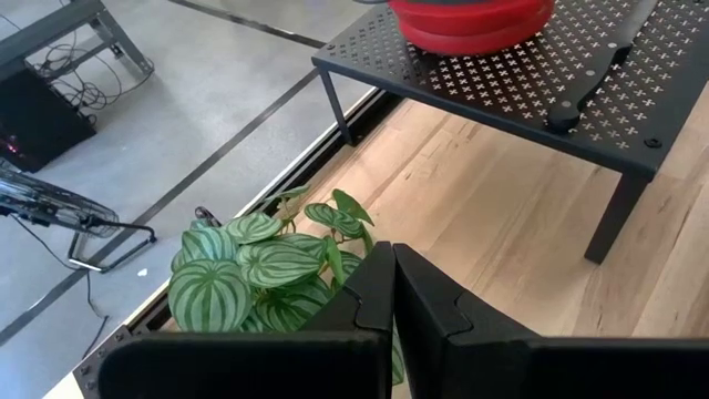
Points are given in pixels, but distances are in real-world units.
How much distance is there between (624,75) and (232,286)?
12.82 inches

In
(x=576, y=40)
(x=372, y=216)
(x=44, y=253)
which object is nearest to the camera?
(x=576, y=40)

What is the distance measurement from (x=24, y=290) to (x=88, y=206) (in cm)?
65.6

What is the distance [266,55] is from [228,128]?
28.53 inches

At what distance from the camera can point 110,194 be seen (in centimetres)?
194.2

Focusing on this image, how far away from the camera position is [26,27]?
223.3cm

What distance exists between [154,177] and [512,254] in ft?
6.671

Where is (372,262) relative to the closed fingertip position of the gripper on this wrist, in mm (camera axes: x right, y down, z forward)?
(-6, -4, -20)

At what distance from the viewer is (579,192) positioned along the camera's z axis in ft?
1.214

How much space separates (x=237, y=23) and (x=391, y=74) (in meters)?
3.016

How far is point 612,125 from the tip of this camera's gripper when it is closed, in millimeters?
226

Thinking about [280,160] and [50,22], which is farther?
[50,22]

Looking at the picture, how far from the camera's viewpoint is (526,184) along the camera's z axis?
39.0 centimetres

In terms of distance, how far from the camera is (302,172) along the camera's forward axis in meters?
0.460

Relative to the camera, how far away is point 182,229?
1.653m

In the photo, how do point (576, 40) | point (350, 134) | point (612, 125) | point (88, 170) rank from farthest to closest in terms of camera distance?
point (88, 170) → point (350, 134) → point (576, 40) → point (612, 125)

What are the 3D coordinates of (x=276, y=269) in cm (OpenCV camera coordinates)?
(-5.4, 4.6, 24.2)

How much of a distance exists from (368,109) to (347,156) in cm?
7.6

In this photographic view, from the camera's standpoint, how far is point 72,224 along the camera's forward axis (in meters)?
1.388

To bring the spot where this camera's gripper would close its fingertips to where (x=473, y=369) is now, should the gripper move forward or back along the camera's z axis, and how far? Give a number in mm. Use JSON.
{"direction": "back", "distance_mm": 62}

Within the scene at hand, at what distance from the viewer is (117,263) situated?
1613 mm

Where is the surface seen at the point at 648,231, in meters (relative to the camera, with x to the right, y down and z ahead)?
(0.273, 0.027, 0.332)

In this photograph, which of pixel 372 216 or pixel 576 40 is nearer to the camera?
pixel 576 40

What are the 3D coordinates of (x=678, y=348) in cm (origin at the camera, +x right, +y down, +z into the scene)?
(3.1, 1.4, 3.4)

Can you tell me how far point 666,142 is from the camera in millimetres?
229

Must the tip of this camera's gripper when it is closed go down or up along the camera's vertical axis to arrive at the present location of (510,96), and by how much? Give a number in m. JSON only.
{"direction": "up", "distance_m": 0.102}
